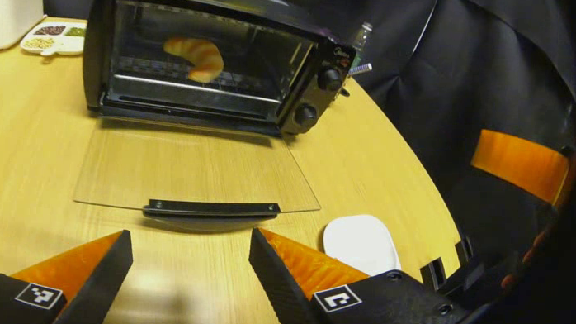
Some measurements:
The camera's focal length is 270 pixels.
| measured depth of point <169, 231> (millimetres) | 228 |
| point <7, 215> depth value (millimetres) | 135 |
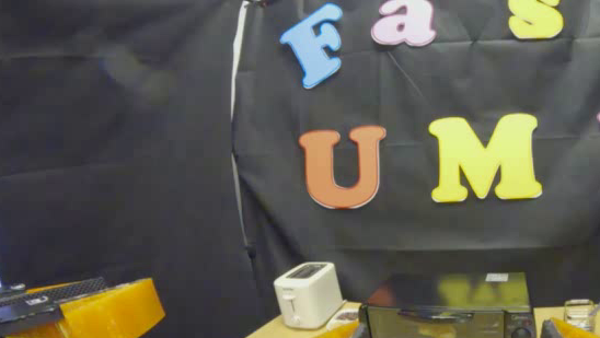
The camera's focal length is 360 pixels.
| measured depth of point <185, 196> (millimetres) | 1210 |
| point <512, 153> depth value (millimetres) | 935 |
